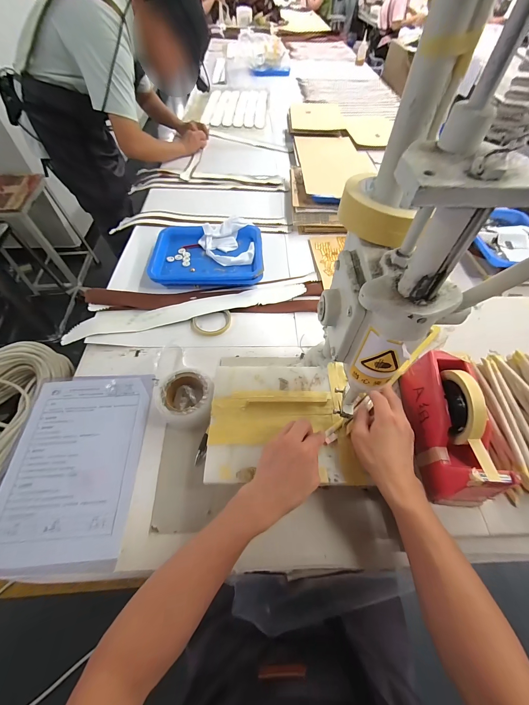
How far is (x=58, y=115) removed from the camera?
3.157ft

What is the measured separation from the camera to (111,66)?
81.3 centimetres

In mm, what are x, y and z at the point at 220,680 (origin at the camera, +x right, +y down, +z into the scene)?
(-70, 519, 443)

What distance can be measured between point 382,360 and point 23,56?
133.3cm

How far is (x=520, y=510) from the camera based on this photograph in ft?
1.258

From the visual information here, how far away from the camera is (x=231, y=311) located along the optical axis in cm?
65.8

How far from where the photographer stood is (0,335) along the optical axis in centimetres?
141.6

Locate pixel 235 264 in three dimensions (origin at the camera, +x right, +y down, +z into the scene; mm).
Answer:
(-76, -229, 731)

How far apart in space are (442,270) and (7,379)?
3.309 ft

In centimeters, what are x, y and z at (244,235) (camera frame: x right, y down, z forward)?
(-5.7, -32.7, 78.2)

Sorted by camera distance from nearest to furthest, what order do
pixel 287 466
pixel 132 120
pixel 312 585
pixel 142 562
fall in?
pixel 287 466 → pixel 142 562 → pixel 312 585 → pixel 132 120

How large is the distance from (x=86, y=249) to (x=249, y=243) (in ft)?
4.642

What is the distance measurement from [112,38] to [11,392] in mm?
1038

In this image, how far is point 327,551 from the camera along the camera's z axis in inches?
15.93

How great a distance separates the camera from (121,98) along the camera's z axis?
862mm

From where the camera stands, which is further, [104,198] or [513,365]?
[104,198]

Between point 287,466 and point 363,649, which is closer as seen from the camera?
point 287,466

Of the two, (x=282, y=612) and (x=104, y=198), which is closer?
(x=282, y=612)

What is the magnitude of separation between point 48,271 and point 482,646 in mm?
1861

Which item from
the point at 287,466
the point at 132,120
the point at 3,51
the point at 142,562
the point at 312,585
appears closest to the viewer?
the point at 287,466

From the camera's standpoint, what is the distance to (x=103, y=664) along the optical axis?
27.6 cm

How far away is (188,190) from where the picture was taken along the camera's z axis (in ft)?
3.129

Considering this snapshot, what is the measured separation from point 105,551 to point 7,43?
189.6 cm
